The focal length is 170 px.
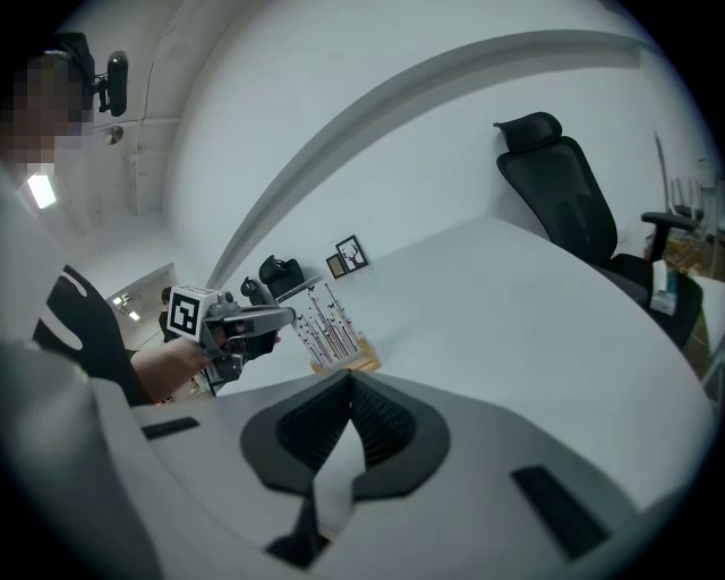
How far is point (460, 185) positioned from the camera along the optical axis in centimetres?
65.6

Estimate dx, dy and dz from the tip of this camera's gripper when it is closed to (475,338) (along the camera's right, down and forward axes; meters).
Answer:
(0.162, 0.015, 0.097)

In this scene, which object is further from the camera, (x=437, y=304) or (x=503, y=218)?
(x=503, y=218)

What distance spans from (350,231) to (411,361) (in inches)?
34.21

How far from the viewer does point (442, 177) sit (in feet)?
2.197

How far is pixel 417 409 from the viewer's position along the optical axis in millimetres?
61

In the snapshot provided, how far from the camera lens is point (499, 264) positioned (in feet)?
1.006

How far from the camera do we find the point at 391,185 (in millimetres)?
770

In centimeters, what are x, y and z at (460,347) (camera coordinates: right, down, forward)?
(13.4, 7.9, 20.7)

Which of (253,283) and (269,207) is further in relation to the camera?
(253,283)

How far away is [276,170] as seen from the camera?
30.58 inches

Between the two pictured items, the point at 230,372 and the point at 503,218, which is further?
the point at 503,218

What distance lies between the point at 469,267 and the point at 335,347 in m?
0.345

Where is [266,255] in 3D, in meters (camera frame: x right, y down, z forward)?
(-0.788, -0.277, 1.320)

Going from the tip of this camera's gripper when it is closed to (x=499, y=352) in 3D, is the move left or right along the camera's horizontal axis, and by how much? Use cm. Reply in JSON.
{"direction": "right", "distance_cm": 17.0}

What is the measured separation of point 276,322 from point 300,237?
3.280ft

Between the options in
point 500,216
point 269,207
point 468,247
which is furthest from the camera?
point 269,207

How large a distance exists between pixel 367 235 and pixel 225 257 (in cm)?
147.4

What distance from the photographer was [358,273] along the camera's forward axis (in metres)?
0.939

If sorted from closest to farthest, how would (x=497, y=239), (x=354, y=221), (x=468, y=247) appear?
(x=497, y=239) → (x=468, y=247) → (x=354, y=221)

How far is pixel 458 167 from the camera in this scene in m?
0.620

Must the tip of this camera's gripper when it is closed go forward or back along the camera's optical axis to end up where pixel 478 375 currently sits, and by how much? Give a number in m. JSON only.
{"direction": "forward", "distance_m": 0.051}

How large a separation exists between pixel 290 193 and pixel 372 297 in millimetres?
915

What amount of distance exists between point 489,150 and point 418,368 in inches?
36.43

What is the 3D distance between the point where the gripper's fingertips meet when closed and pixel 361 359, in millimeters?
169

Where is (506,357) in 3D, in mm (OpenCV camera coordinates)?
(165, 78, 152)

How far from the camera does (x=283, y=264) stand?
1142 mm
